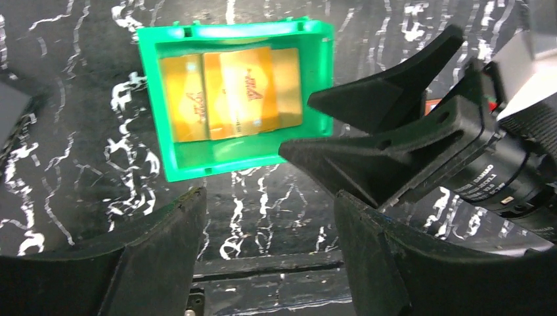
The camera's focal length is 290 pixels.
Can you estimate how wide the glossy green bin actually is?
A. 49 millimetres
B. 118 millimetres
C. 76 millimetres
B.
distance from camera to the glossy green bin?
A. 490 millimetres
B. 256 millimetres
B.
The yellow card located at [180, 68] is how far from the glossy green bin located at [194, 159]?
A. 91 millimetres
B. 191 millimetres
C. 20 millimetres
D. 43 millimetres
A.
